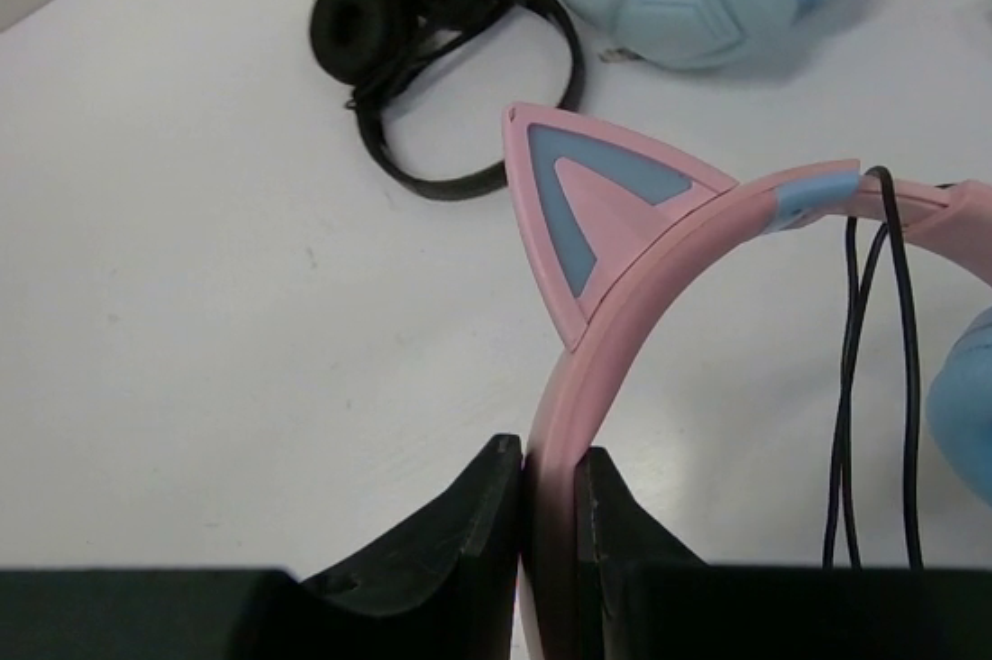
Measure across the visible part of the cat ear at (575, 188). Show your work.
Actual span ~ 3.8 cm
Opposite edges: (505, 118), (641, 254)
Span in pixels = sqrt((641 - 505)**2 + (254 - 118)**2) = 192 px
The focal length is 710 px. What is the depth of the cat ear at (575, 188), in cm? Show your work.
Distance = focal length * actual span / span in pixels = 710 * 3.8 / 192 = 14.1 cm
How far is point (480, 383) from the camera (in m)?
0.42
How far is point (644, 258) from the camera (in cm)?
14.0
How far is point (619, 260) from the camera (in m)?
0.14
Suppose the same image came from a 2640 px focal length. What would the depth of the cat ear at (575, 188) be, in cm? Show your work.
Distance = focal length * actual span / span in pixels = 2640 * 3.8 / 192 = 52.2 cm
